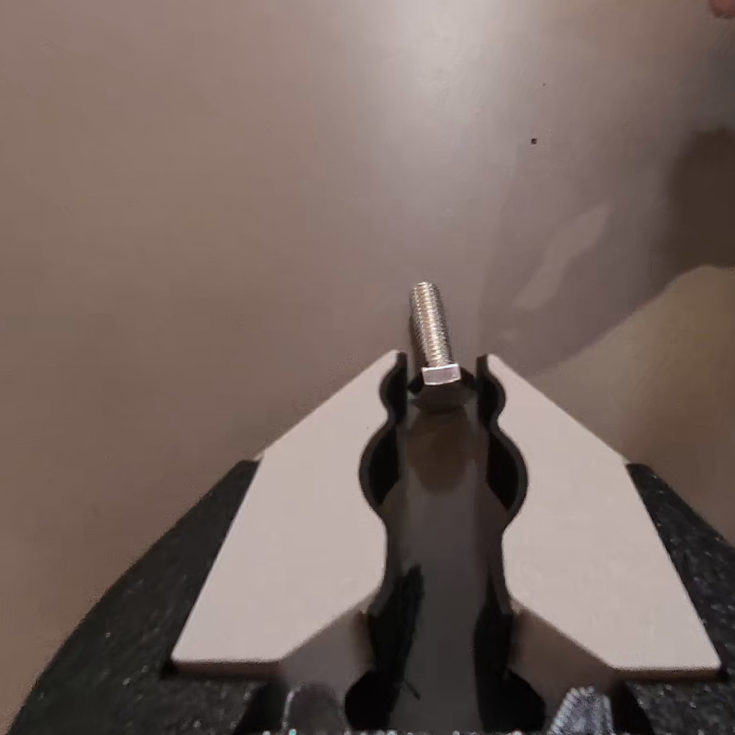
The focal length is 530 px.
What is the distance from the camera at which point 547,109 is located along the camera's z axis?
0.191 m

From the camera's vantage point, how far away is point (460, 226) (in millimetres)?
176

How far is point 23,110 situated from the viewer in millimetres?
217

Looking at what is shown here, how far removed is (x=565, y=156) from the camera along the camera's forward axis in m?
0.182

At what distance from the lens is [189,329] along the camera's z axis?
17.2 centimetres

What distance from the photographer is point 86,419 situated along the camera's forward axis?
164 millimetres

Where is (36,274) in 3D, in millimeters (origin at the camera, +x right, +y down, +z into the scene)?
(-101, -27, 187)

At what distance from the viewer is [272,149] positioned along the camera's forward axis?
0.198 meters

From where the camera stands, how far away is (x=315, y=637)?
0.212 feet

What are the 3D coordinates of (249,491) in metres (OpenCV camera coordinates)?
(-0.018, 0.021, 0.090)

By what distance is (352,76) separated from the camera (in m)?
0.207
